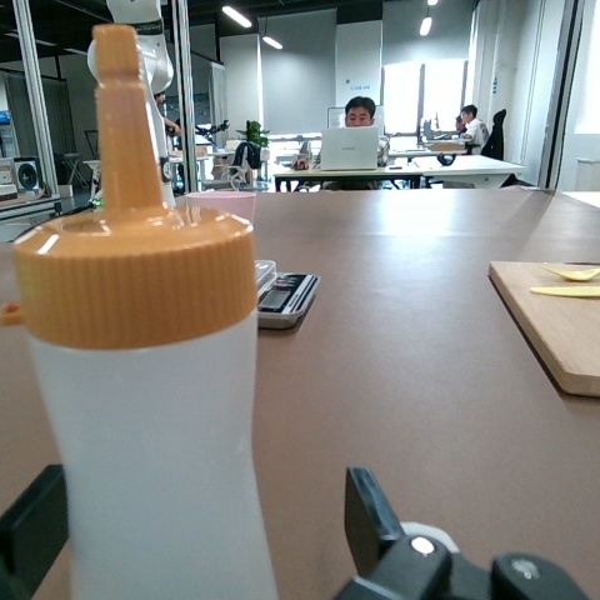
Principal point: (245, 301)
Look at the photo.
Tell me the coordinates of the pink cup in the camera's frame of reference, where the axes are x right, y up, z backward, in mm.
(-8, 103, -503)
